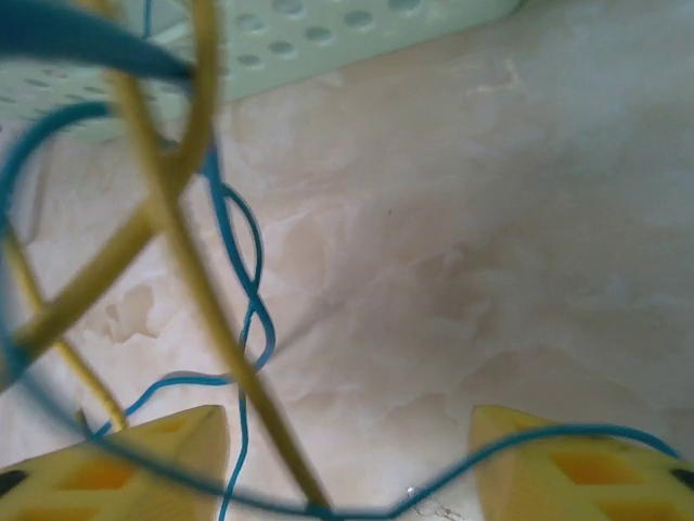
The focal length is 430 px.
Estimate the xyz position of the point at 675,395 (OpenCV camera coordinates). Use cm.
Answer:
(7.4, 2.9, 9.5)

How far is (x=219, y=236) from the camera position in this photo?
180 millimetres

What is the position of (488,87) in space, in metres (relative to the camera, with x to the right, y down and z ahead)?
(0.043, -0.053, 0.128)

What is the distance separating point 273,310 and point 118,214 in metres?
0.12

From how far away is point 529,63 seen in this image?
122mm

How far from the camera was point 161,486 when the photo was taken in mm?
64

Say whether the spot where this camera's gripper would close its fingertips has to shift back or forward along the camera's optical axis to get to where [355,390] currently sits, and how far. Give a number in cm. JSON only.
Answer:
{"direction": "forward", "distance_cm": 4.4}

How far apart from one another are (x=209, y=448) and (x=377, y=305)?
0.07 m

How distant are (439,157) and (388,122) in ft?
0.08

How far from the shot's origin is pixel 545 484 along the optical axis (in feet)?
0.20

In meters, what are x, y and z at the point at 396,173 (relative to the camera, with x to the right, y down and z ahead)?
(0.016, -0.030, 0.140)

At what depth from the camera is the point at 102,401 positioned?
0.678 feet

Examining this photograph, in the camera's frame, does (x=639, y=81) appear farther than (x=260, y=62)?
No

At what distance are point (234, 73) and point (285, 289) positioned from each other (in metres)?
0.08

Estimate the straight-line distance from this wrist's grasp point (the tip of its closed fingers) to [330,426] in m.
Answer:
0.05

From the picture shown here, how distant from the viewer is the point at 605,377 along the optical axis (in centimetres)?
10.2

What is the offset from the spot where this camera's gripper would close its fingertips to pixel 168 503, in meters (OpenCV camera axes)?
(-0.029, 0.002, -0.027)

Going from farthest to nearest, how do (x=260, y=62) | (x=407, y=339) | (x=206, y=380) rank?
(x=206, y=380), (x=260, y=62), (x=407, y=339)

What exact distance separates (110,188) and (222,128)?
0.09 metres

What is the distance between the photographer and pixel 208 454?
0.273 feet

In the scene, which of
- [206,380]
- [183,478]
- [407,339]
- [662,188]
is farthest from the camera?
[206,380]

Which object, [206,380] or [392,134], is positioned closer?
[392,134]

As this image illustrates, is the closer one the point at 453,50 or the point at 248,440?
the point at 453,50

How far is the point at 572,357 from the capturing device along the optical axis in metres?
0.11

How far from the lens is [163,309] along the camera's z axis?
0.19 m

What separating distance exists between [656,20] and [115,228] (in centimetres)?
23.7

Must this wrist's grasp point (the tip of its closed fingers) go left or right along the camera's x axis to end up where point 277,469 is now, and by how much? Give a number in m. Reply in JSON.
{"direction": "left", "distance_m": 0.025}
